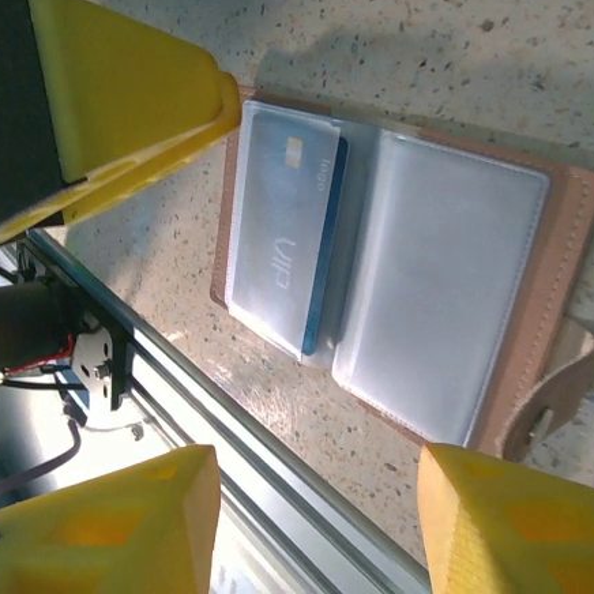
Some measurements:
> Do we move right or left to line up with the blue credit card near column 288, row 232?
Left
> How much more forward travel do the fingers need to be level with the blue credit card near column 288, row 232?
12.6 cm
